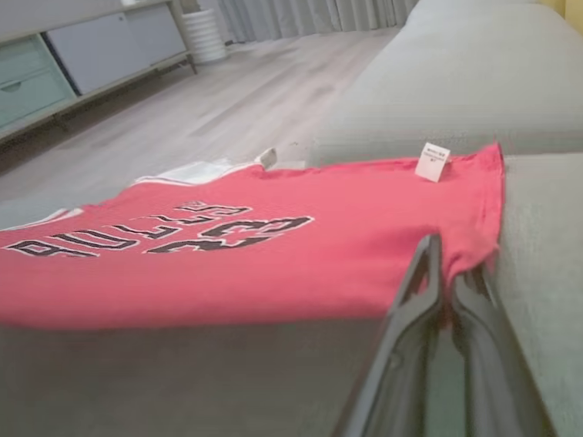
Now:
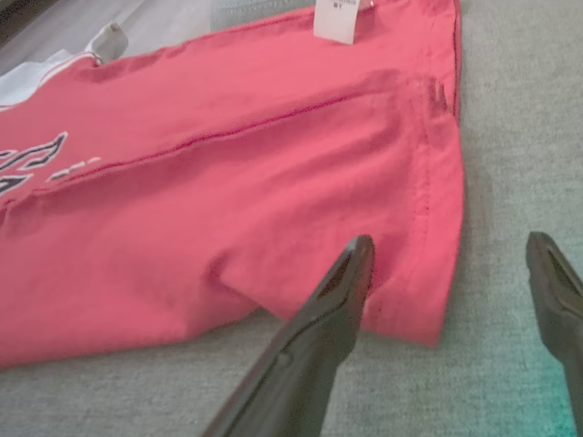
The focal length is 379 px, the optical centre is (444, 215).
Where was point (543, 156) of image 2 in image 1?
[570, 300]
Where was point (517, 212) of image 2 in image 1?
[552, 335]
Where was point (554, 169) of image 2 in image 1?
[577, 310]
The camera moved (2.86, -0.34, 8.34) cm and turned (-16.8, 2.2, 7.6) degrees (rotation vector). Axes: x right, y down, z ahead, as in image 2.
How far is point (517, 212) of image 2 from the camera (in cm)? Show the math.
In image 1: (552, 335)
Lens distortion: small
Without the rotation = (552, 335) rotated by (16.8, -2.2, -7.6) degrees = (539, 206)
Disparity in x = 539 - 517 = 22 px
Pixels from centre = 539 - 444 = 95 px
Depth = (focal length * move right - pixels from centre * move ahead) / disparity = (379 * 2.86 - 95 * 8.34) / 22 = (1083.94 - 792.3) / 22 = 291.64 / 22 = 13.3 cm
